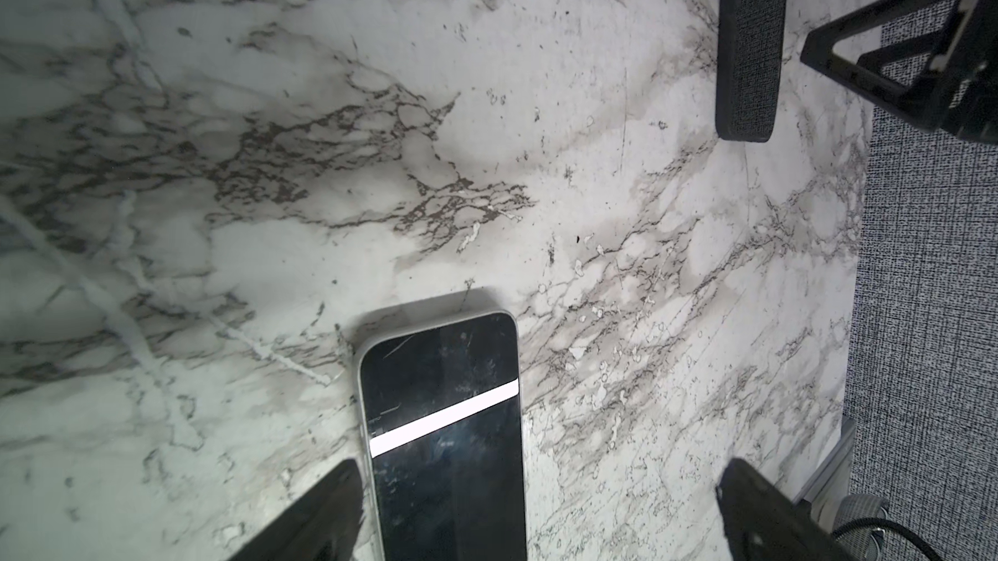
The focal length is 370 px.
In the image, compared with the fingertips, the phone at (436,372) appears higher.
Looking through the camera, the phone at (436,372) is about 15.7 cm away.
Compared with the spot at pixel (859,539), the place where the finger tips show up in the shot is higher.
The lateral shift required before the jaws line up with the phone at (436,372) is 4.1 cm left.
